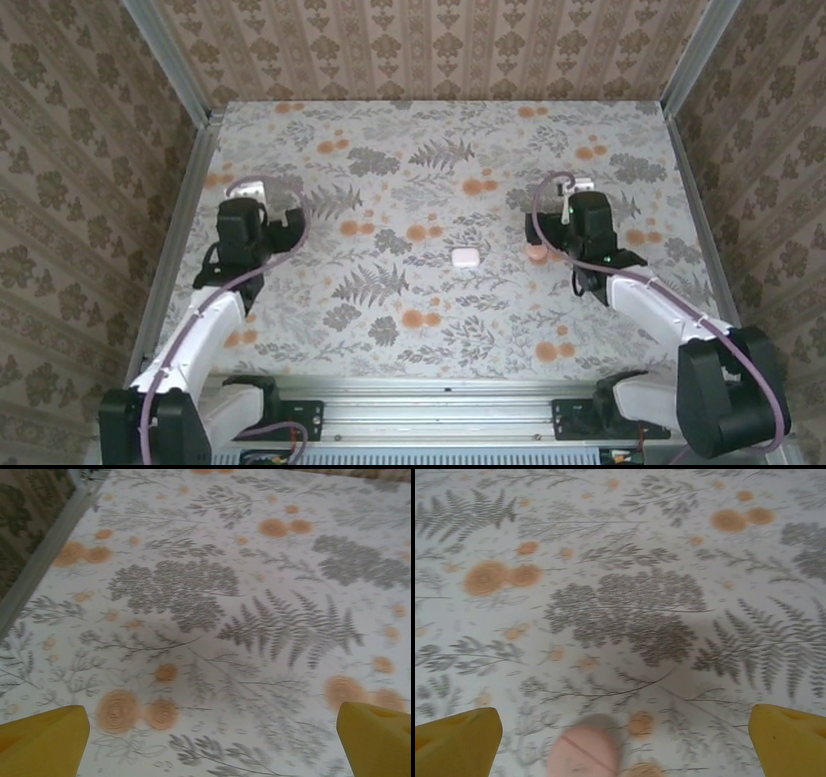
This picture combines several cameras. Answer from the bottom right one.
Compared with the jaws, the disc seen at x=585, y=751 is off to the left.
Ignoring sideways offset, the disc seen at x=585, y=751 is ahead of the fingertips along the approach axis by 47 millimeters.
In gripper coordinates, the vertical delta from the gripper's pointing axis to the disc seen at x=585, y=751 is 79 millimeters down.
